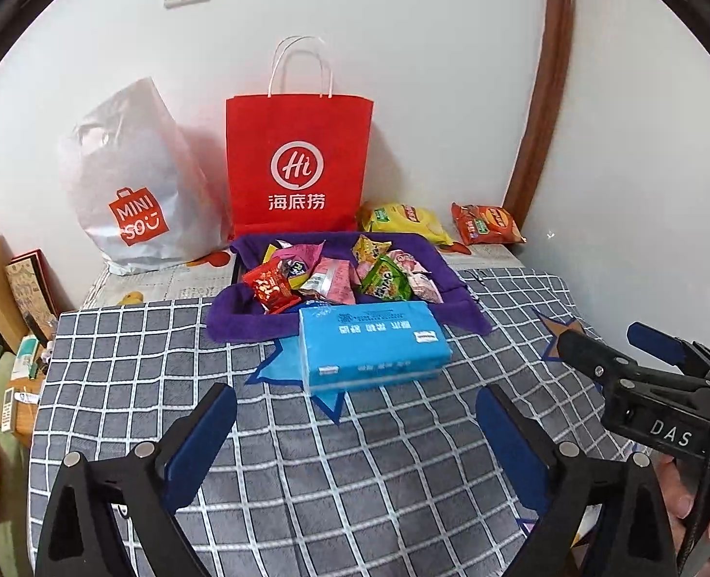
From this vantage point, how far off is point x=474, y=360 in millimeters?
367 mm

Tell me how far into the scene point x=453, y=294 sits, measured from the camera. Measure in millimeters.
435 mm

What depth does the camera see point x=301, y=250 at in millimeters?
414 mm

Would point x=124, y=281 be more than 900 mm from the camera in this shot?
no

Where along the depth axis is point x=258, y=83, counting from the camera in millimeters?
421 mm

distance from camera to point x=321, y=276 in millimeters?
391 mm

